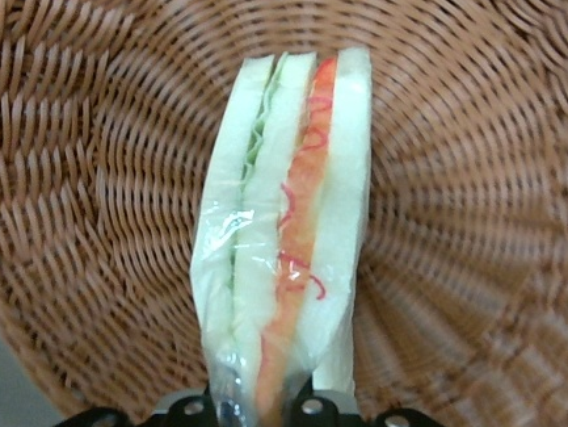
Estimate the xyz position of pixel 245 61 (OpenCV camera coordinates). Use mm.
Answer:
(-14, -56, 186)

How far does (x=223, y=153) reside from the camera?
16.5cm

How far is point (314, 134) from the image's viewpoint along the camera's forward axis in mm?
161

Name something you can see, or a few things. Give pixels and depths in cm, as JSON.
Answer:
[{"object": "wrapped triangular pale-bread sandwich", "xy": [285, 264], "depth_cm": 14.4}]

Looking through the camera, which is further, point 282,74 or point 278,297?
point 282,74

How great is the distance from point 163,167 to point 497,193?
151 millimetres

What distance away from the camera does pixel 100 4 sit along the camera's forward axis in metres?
0.210

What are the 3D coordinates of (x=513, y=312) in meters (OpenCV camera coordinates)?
(0.105, 0.045, 0.229)

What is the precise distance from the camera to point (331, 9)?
210mm

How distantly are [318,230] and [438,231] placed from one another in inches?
3.84

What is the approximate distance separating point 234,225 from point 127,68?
0.396ft

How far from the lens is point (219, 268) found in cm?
14.6

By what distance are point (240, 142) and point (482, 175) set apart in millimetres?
110

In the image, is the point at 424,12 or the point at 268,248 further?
the point at 424,12

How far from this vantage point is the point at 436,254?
0.748ft

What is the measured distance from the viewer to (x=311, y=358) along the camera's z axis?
0.135 metres

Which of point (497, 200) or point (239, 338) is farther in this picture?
point (497, 200)

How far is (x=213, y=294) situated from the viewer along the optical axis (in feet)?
0.471
